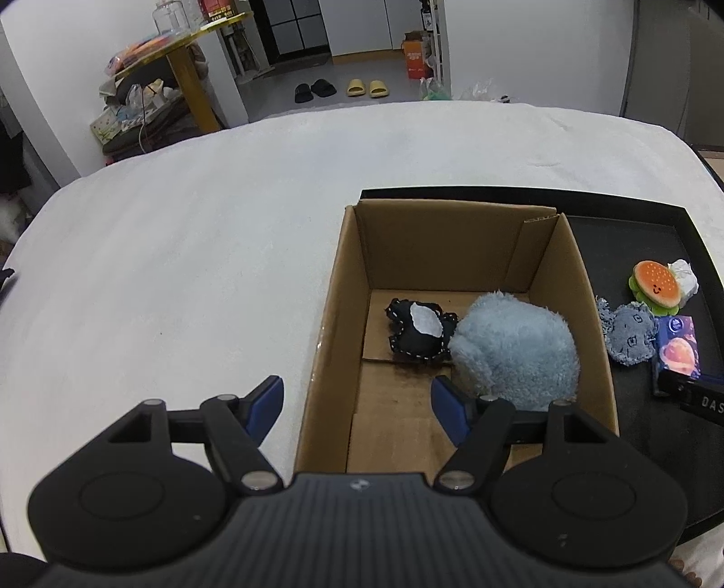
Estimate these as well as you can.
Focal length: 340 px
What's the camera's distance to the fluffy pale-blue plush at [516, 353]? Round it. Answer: 6 inches
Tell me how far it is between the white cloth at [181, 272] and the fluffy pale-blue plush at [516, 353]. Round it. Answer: 15 inches
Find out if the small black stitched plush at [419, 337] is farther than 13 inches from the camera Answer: nope
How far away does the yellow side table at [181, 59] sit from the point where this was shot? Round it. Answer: 32 inches
